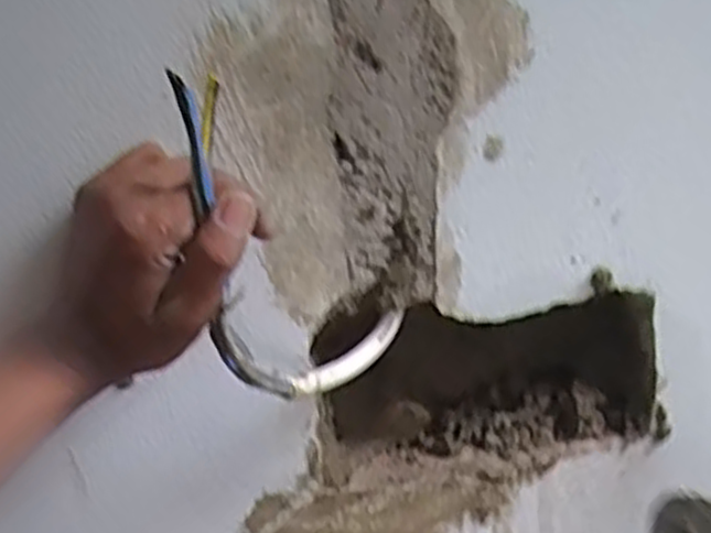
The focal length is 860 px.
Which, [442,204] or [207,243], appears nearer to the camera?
[207,243]

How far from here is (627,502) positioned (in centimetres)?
55.8

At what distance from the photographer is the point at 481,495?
53.5cm

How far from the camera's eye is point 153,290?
0.374 metres

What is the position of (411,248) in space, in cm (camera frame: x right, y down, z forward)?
(3.1, -1.0, 47.4)

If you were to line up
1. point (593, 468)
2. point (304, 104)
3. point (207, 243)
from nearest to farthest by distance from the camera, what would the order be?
point (207, 243) → point (304, 104) → point (593, 468)

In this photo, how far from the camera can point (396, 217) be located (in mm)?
467

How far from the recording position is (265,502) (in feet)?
1.658

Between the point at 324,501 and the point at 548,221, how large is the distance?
8.23 inches

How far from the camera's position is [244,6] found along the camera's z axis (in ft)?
1.367

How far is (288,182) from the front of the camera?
0.449m

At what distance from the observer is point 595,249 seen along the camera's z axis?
498mm

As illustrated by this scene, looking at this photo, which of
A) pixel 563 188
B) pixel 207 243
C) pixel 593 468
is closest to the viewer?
pixel 207 243

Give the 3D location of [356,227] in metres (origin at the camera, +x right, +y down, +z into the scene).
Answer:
(0.001, -0.021, 0.464)

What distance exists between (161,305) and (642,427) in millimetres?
329

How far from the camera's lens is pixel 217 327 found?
1.276ft

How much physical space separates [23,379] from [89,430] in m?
0.094

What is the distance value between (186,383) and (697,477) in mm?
332

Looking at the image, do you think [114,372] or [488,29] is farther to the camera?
[488,29]

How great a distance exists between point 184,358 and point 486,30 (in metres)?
0.234

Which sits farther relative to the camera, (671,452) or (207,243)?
(671,452)

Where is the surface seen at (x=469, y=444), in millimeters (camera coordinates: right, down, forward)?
(71, 111, 542)

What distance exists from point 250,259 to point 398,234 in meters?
0.082
